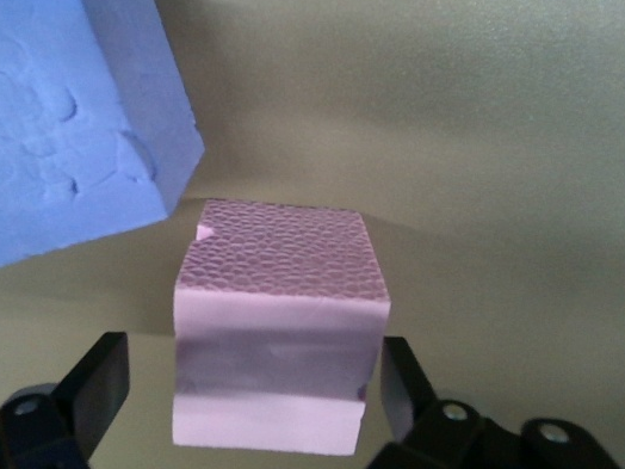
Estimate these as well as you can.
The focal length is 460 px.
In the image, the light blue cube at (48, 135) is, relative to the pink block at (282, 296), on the left.
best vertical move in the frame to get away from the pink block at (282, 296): down
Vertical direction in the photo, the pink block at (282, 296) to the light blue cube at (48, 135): up.
